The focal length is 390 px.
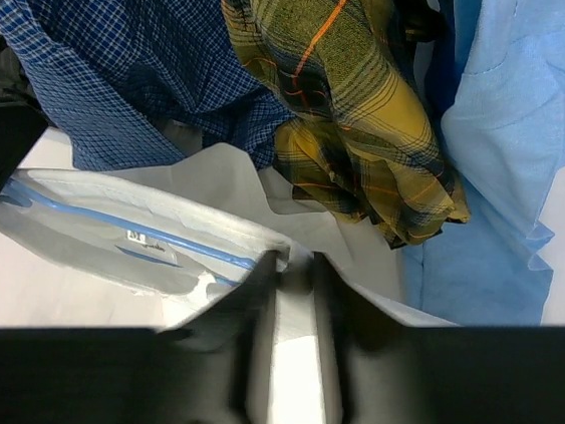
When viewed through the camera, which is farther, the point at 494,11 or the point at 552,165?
the point at 552,165

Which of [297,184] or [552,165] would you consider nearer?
[552,165]

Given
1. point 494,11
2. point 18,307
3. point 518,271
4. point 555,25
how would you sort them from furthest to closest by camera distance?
1. point 18,307
2. point 518,271
3. point 555,25
4. point 494,11

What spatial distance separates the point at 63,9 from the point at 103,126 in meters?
0.118

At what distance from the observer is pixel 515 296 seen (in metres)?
0.414

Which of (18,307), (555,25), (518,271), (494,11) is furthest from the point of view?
(18,307)

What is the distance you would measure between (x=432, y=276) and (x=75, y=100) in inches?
15.02

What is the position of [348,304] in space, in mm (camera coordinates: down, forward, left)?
(22, 94, -16)

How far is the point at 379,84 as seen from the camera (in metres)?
0.181

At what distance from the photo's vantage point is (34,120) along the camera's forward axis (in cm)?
16.1

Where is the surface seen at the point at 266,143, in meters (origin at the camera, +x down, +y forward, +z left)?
(-0.083, 0.480, 0.019)

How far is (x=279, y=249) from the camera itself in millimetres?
142

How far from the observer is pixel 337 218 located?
1.597ft

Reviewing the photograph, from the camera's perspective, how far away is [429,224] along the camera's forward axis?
1.061 ft

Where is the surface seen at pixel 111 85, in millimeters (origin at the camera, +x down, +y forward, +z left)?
(-99, 311, 134)

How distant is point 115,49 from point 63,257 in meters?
0.167

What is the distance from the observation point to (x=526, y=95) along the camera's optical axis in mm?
151

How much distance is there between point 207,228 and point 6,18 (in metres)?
0.181

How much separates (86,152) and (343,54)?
355mm

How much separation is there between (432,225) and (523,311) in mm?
182

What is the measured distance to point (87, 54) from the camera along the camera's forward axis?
28.0 cm

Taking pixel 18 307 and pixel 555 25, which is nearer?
pixel 555 25

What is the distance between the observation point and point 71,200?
0.559ft
